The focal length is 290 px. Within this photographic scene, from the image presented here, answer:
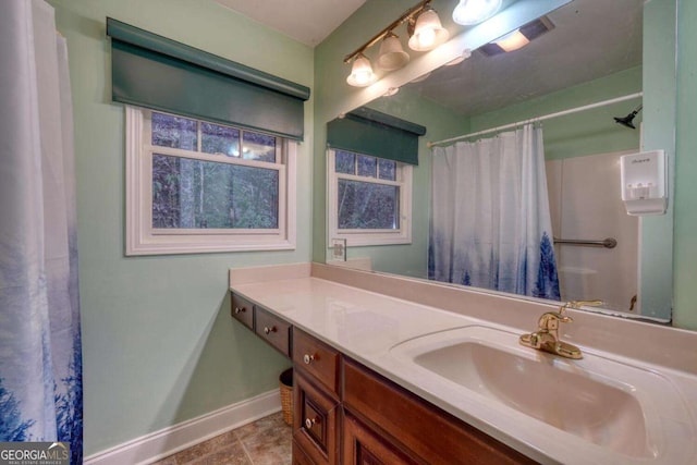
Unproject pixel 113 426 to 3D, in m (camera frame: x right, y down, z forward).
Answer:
(-1.11, 0.92, 1.36)

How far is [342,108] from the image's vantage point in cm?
175

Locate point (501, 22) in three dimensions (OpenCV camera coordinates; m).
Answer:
(0.56, -0.76, 1.04)

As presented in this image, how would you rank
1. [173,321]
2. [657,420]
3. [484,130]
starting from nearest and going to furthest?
[657,420]
[484,130]
[173,321]

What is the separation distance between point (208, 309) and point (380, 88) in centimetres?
153

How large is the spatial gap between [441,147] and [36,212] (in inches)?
55.6

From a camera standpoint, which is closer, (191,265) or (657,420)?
(657,420)

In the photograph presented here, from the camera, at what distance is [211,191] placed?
5.41ft

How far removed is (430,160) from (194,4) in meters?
1.48

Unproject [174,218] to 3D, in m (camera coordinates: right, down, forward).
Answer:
(-0.93, -0.08, 1.54)

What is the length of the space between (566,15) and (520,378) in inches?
44.2

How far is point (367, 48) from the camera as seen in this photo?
61.5 inches

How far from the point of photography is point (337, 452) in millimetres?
863

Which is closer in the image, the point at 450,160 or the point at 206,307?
the point at 450,160

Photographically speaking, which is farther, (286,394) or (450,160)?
(286,394)

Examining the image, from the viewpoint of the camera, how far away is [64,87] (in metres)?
1.09

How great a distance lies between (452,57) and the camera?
3.94 feet

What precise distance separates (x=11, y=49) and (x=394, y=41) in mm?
1298

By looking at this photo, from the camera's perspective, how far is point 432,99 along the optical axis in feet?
4.46

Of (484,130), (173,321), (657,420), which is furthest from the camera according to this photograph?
(173,321)

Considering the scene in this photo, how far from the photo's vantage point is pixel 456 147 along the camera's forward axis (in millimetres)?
1286

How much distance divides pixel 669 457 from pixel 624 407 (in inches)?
8.9

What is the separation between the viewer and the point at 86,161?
4.19 feet
